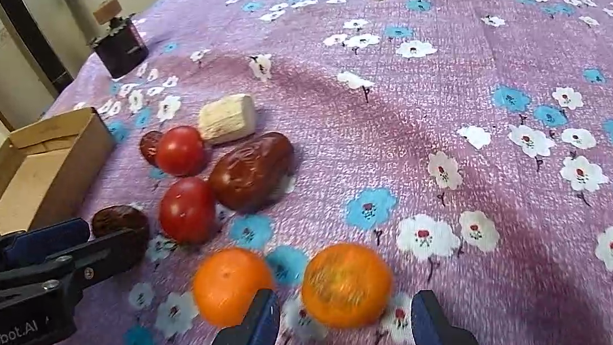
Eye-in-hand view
- Straight-line distance, the purple flowered cloth located at <552, 149> to the orange located at <345, 292>?
1) 10.1 inches
2) 5.2 inches
- 2) 5.2 inches
- Which is farther away in this picture, the red tomato located at <182, 151> or the purple flowered cloth?
1) the red tomato
2) the purple flowered cloth
- 1) the red tomato
- Tell me the width of the orange located at <345, 292> in the real world.
1) 0.8 inches
2) 1.8 inches
3) 1.2 inches
- 3) 1.2 inches
- Give me the range from the camera to the orange located at <345, 292>.
1) 9.4 inches
2) 4.5 inches
- 2) 4.5 inches
